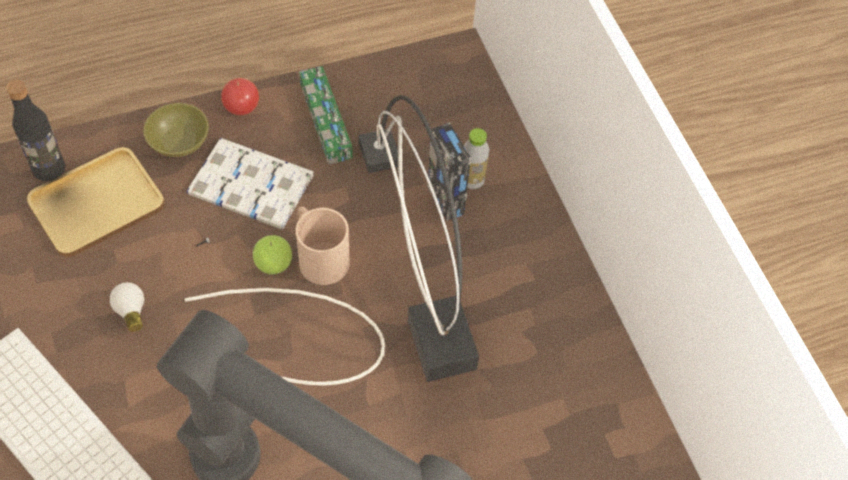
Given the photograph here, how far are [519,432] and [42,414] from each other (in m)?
0.765

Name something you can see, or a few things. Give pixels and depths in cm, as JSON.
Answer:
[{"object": "box", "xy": [325, 115], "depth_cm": 214.4}]

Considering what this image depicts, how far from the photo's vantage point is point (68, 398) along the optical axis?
1.848 meters

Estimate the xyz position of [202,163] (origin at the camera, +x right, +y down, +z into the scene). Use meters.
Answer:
(-0.409, -0.141, 2.124)

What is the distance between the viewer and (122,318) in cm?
194.8

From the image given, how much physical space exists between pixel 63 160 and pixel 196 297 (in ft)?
1.261

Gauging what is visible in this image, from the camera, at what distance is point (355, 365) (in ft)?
6.291

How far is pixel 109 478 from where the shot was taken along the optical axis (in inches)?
70.22

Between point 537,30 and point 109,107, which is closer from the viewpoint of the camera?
point 537,30

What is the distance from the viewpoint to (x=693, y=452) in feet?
6.017

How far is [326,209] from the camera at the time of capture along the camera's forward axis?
6.397 feet

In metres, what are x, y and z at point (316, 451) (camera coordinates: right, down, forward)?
(-0.137, 0.269, 1.462)

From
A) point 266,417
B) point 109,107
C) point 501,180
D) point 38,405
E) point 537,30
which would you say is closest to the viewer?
point 266,417

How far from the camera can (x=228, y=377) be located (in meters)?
1.469

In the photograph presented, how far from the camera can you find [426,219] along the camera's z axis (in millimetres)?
2077

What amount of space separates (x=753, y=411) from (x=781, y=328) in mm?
181

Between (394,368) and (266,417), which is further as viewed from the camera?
(394,368)

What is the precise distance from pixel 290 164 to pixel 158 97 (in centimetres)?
99.0
